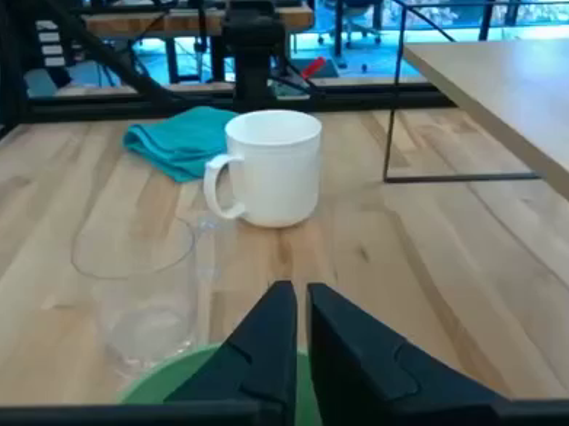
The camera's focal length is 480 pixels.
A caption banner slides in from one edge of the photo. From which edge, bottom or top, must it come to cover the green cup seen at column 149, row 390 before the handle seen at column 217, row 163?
Bottom.
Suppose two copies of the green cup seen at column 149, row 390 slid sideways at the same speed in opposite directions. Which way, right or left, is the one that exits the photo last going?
Right.
